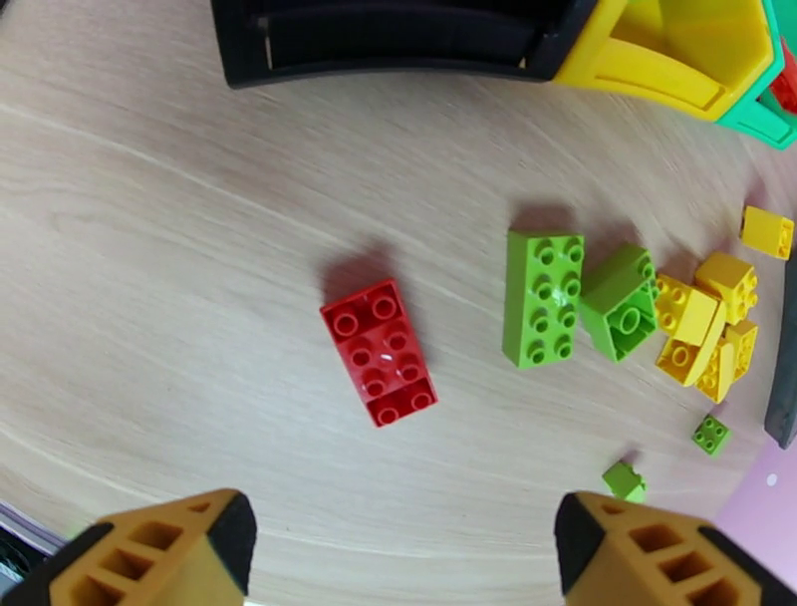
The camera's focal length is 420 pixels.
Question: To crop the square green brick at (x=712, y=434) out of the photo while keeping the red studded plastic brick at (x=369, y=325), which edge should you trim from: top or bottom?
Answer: bottom

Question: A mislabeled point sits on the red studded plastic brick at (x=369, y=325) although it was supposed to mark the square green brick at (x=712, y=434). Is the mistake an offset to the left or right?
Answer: left

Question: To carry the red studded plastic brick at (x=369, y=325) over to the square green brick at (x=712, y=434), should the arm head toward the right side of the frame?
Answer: yes

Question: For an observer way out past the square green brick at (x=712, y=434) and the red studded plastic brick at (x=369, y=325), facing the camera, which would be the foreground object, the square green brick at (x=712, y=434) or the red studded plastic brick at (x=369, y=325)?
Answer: the square green brick

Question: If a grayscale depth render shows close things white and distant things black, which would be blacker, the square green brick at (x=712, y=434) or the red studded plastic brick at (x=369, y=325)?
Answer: the square green brick

